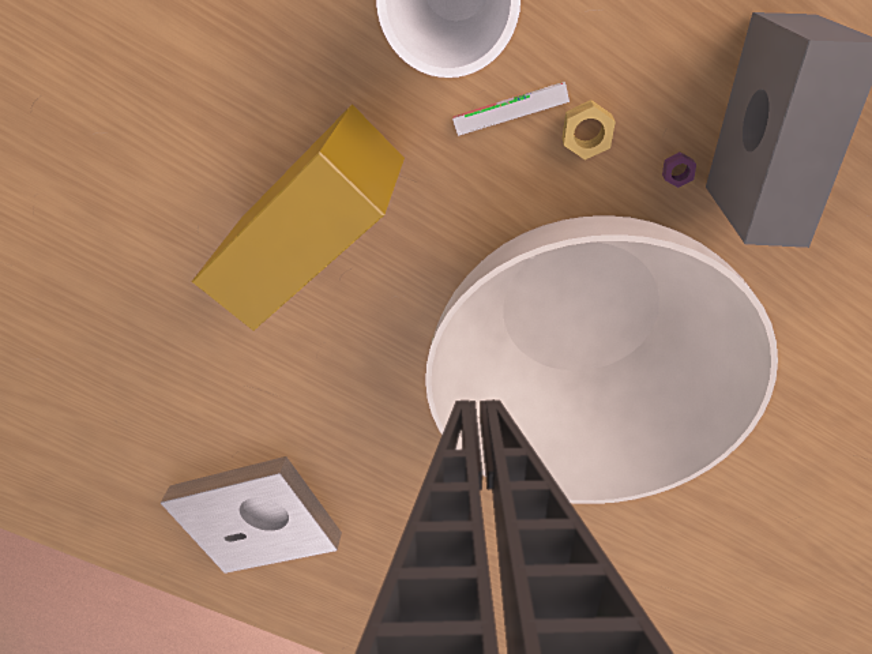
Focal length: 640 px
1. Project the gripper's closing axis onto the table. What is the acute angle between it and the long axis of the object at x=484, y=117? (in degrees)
Approximately 18°.
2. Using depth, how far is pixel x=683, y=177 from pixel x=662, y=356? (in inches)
Approximately 4.8 in.
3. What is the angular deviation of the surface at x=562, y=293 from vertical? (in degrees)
Approximately 90°.
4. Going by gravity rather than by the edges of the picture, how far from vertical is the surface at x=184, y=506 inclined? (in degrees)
Approximately 89°.
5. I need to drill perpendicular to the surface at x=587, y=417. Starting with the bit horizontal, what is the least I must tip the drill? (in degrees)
Approximately 36°.
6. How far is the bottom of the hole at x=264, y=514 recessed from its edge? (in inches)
Approximately 0.3 in.
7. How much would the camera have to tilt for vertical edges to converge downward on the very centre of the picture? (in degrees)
Approximately 35°.
